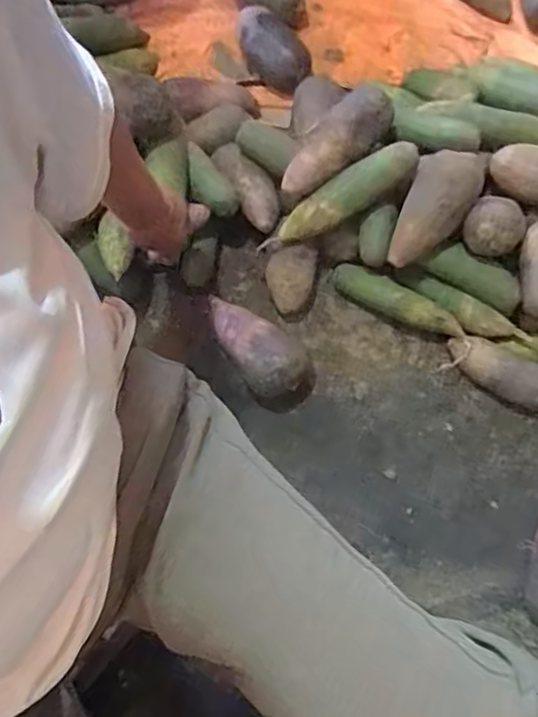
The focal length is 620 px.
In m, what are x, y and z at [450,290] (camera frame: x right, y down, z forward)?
(0.250, -0.095, 0.855)

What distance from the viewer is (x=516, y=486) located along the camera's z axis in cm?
82.8

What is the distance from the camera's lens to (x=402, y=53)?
1017mm

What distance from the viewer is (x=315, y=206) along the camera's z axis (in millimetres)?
817

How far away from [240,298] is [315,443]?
0.235m

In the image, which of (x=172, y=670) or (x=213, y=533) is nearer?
(x=213, y=533)

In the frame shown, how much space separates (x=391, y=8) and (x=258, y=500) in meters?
0.944

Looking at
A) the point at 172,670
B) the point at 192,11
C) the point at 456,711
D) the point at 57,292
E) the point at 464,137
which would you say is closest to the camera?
the point at 57,292

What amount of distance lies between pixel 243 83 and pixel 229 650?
2.800 ft

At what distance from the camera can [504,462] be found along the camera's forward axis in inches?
33.01

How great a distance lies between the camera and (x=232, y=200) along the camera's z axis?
0.835 metres

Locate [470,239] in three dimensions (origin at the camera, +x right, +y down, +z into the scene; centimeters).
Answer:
(25.9, -15.4, 79.6)

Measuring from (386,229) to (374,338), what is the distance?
0.526 feet

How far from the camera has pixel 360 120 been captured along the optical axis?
80.2cm

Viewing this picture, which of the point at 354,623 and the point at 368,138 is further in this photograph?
the point at 368,138

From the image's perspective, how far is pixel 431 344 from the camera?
88.3 centimetres

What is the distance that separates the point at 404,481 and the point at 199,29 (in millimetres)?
785

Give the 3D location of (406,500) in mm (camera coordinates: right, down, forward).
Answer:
(180, 187, 813)

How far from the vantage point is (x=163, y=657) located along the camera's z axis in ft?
2.476

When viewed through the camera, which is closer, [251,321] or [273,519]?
[273,519]

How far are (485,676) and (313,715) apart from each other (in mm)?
111

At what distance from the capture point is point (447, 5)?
1057 millimetres

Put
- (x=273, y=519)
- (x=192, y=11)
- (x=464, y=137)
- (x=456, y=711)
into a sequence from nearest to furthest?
1. (x=456, y=711)
2. (x=273, y=519)
3. (x=464, y=137)
4. (x=192, y=11)
